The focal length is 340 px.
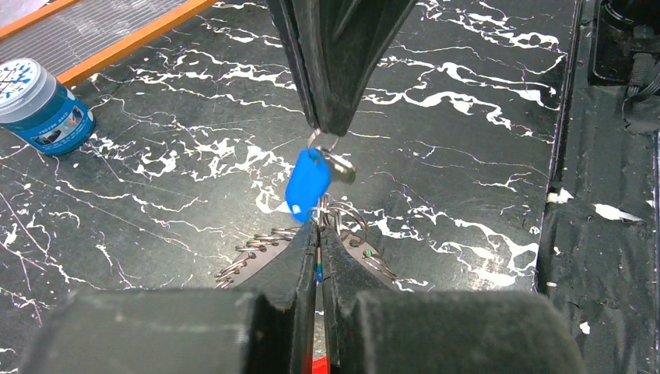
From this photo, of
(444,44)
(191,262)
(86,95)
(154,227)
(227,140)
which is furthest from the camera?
(86,95)

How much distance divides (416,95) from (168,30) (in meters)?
0.326

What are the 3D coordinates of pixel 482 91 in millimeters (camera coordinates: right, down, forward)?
(148, -92, 313)

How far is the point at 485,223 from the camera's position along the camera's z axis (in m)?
0.250

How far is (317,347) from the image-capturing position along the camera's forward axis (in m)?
0.223

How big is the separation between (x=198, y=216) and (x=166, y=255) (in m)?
0.039

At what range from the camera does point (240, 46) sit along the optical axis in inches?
15.41

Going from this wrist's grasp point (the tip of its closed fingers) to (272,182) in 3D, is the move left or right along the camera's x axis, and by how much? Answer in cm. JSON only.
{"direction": "left", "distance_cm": 4.2}

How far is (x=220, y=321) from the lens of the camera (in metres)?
0.031

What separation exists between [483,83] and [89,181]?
38.7cm

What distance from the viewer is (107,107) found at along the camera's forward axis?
1.213ft

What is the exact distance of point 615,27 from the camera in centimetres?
32.7

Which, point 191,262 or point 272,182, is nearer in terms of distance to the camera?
point 191,262

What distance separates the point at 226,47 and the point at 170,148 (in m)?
0.149

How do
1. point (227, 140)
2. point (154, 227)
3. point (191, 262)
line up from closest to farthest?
point (191, 262), point (154, 227), point (227, 140)

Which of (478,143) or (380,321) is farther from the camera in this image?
(478,143)

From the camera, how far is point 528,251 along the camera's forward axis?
23.6 cm

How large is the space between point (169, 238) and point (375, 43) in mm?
230

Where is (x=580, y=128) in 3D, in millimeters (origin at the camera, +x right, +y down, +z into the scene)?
(218, -52, 282)

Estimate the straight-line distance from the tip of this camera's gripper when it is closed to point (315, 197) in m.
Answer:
0.019

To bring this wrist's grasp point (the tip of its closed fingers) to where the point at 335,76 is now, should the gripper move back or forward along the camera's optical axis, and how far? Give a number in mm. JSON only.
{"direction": "back", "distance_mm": 26}

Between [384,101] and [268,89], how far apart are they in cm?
12.0

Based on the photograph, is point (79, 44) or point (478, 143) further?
point (79, 44)

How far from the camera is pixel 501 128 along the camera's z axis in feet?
0.952

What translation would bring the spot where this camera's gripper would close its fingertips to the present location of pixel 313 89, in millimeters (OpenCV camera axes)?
(-2, -55, -25)

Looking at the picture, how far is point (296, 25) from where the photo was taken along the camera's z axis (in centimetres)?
11.6

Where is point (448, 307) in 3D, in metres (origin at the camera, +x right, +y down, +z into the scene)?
(0.012, 0.011, 0.032)
